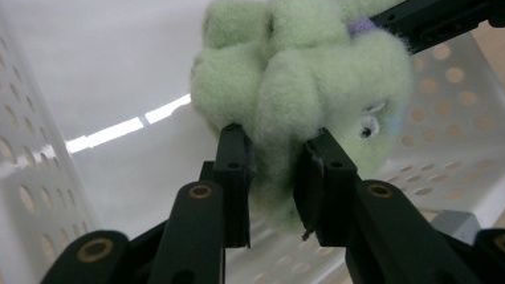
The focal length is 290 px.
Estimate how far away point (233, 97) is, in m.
0.093
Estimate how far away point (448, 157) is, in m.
0.172
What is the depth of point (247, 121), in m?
0.094
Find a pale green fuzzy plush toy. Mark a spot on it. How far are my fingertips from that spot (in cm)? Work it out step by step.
Where the fingertips would meet: at (273, 144), depth ≈ 11.4 cm
Pale green fuzzy plush toy: at (301, 71), depth ≈ 8.2 cm
Ahead = object depth - fingertip depth = 8.2 - 11.4 = -3.2 cm
Right of the fingertips ≈ 0.5 cm
Down from the fingertips ≈ -2.3 cm
Total distance = √(ahead² + right² + down²) = √((-3.2)² + 0.5² + (-2.3)²) = 4.0 cm
